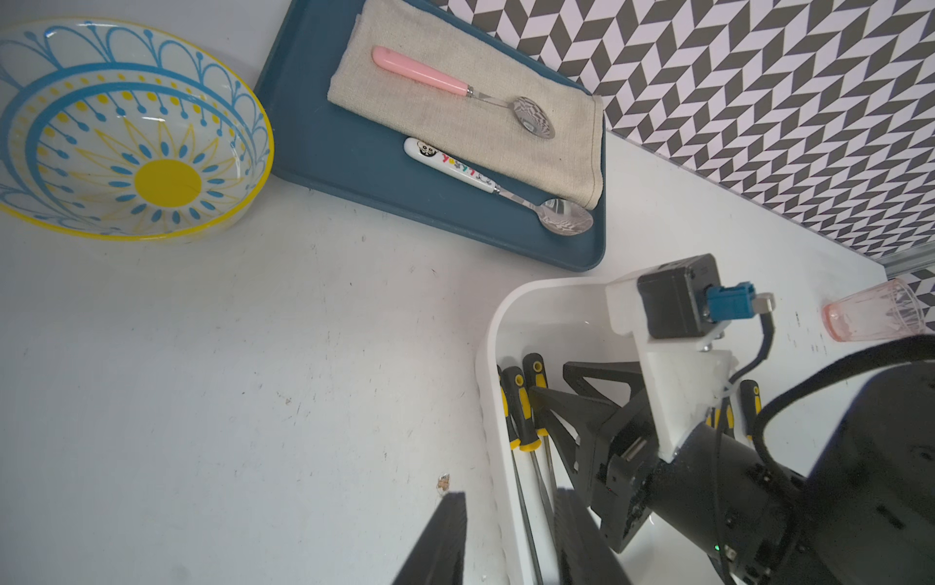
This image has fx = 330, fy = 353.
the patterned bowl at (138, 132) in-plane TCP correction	left 23.8 cm and up 8.8 cm
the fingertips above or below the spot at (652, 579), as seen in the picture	above
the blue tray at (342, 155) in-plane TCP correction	left 12.4 cm and up 7.1 cm
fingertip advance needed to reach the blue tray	24.3 cm
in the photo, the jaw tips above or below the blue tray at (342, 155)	below
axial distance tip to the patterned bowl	18.7 cm
